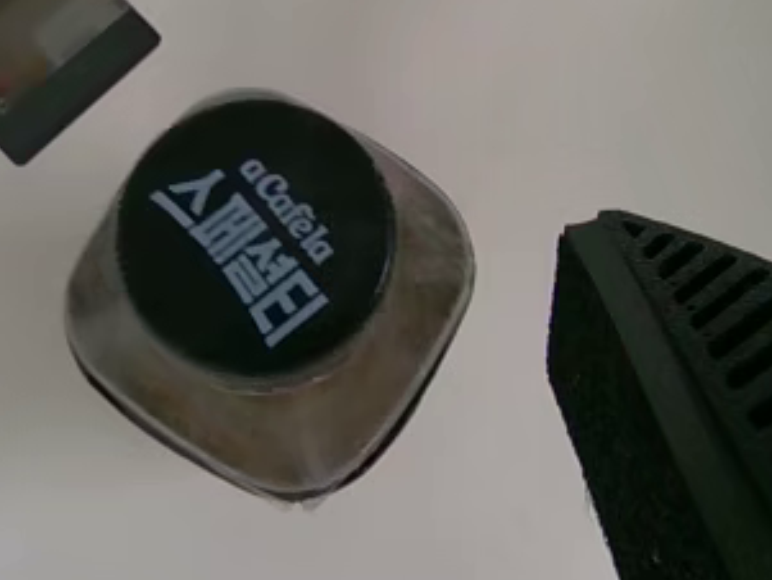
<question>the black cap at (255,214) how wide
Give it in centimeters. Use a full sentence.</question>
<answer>The estimated width of the black cap at (255,214) is 3.7 cm.</answer>
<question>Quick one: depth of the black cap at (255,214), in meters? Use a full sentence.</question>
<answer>The depth of the black cap at (255,214) is 0.136 m.</answer>
